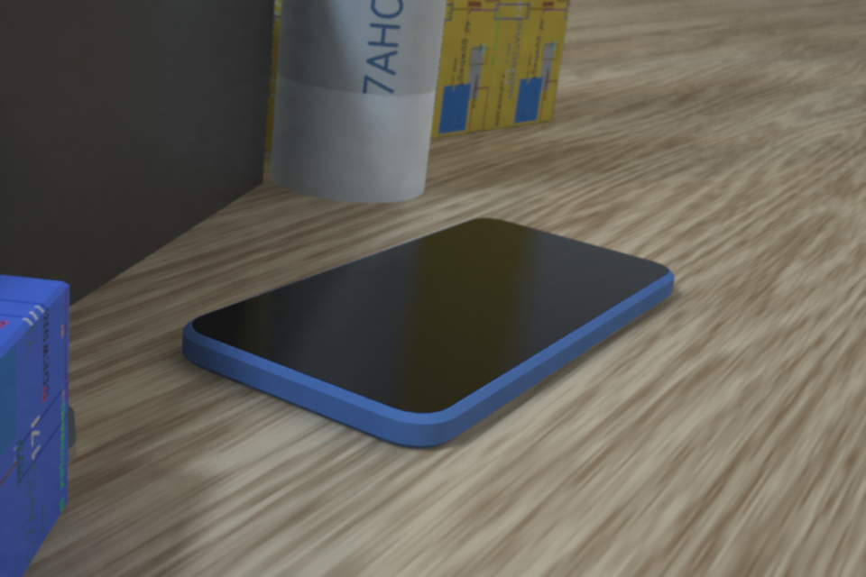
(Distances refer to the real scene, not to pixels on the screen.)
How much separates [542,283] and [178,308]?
0.335ft

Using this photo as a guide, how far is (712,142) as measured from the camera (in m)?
0.607

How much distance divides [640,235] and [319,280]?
0.155 metres

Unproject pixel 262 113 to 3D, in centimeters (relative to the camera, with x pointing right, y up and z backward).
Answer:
(-6.2, 6.4, -40.9)

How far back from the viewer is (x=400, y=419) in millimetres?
233

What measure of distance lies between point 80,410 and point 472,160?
0.290 metres

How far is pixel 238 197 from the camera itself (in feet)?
1.310

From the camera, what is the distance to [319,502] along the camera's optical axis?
0.212 metres

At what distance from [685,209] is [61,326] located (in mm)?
322

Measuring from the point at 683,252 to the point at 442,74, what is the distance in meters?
0.173

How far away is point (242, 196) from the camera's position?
0.403 meters

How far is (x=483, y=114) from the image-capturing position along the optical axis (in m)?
0.559

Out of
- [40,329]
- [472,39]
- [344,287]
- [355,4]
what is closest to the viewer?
[40,329]

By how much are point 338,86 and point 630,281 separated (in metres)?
0.131

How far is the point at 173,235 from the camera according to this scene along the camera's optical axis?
1.138ft

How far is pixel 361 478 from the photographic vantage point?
0.729 feet

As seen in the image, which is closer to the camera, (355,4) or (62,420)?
(62,420)

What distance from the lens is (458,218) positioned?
408 millimetres

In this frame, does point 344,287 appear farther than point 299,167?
No

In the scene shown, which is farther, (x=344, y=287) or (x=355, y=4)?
(x=355, y=4)

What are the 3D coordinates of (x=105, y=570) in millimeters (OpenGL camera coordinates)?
(-53, -46, -184)

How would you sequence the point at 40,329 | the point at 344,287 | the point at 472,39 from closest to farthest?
the point at 40,329
the point at 344,287
the point at 472,39

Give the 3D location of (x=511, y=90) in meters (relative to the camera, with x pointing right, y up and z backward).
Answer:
(0.040, 0.100, -0.572)
